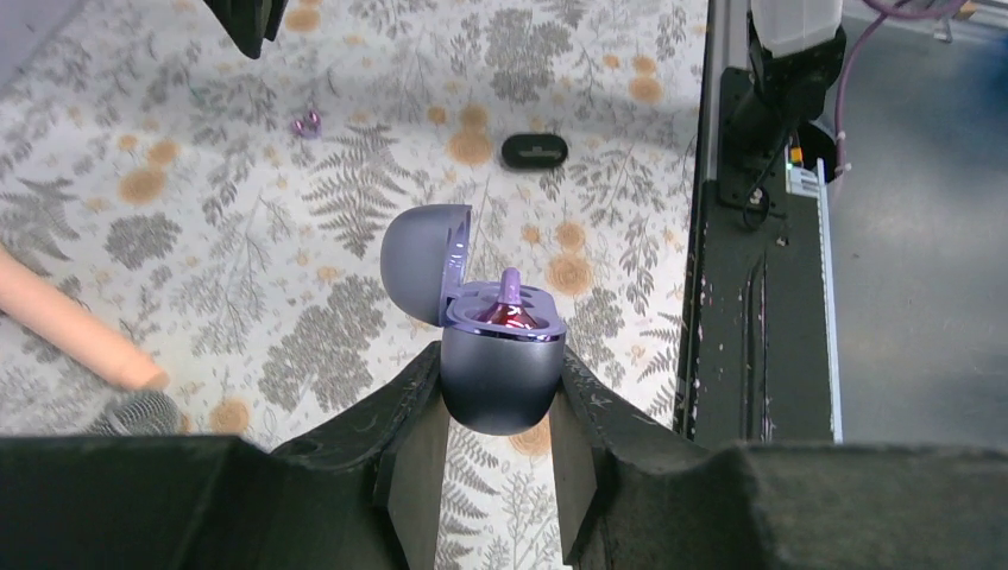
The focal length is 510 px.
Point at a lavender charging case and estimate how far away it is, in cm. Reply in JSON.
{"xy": [502, 361], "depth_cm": 10.3}
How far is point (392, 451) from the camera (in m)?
0.071
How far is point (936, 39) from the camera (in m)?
0.660
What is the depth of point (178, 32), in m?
0.564
